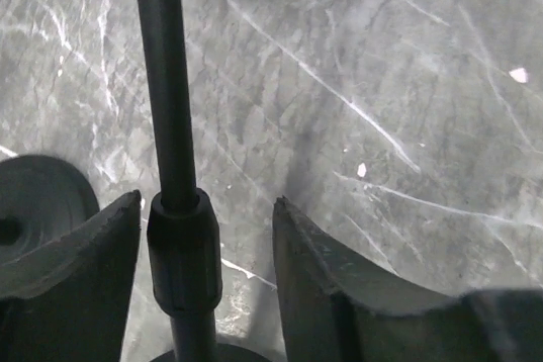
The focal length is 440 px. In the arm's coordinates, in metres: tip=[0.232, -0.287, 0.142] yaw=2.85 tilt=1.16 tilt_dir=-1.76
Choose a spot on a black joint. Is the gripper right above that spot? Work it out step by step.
Black joint: at (183, 235)
Where the gripper would land: (207, 203)
Offset right in the picture ≈ -0.004 m
Offset up in the picture ≈ -0.012 m
Picture right, in the arm's axes = (cos(yaw), sin(yaw)) = (cos(2.85), sin(2.85)) = (-0.958, 0.287)
Picture up, in the arm's axes = (-sin(yaw), cos(yaw)) = (-0.287, -0.958)
Move = offset right * picture right + offset up * picture up = -0.004 * (-0.958, 0.287) + (-0.012) * (-0.287, -0.958) = (0.007, 0.010) m
Target = tip + move = (0.232, -0.287) + (0.007, 0.010) = (0.239, -0.277) m
Length of the move = sqrt(0.007^2 + 0.010^2) = 0.012 m
Lined up (within 0.02 m)? 0.012 < 0.02, so yes
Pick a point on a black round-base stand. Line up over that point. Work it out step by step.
Black round-base stand: at (31, 190)
Where the gripper would land: (207, 203)
Offset right in the picture ≈ -0.155 m
Offset up in the picture ≈ 0.027 m
Picture right, in the arm's axes = (cos(yaw), sin(yaw)) = (cos(2.85), sin(2.85)) = (-0.958, 0.287)
Picture up, in the arm's axes = (-sin(yaw), cos(yaw)) = (-0.287, -0.958)
Move = offset right * picture right + offset up * picture up = -0.155 * (-0.958, 0.287) + 0.027 * (-0.287, -0.958) = (0.141, -0.070) m
Target = tip + move = (0.232, -0.287) + (0.141, -0.070) = (0.373, -0.357) m
Length of the move = sqrt(0.141^2 + (-0.070)^2) = 0.157 m
Lined up to begin with (within 0.02 m)? 0.157 >= 0.02, so no
